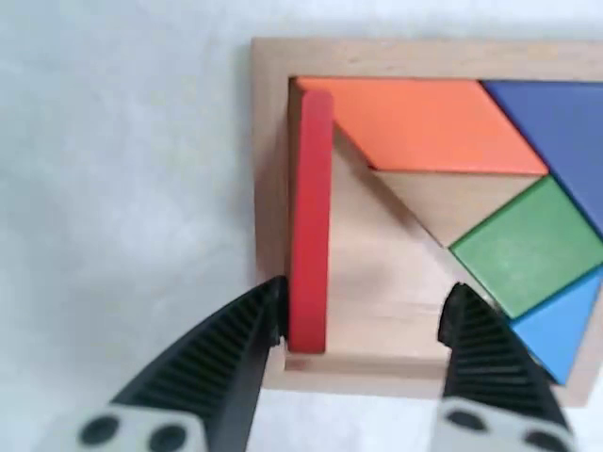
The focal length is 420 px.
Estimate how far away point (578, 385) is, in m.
0.149
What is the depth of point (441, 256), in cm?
14.2
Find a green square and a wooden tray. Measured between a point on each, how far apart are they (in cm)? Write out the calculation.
Green square: at (528, 246), depth ≈ 12.9 cm
Wooden tray: at (269, 189), depth ≈ 12.9 cm
Offset in the image plane ≈ 8.0 cm
Depth offset = 12.9 - 12.9 = 0.0 cm
Straight-line distance = sqrt(offset in the image plane^2 + depth offset^2) = sqrt(8.0^2 + 0.0^2) = 8.0 cm
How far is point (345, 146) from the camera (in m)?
0.128
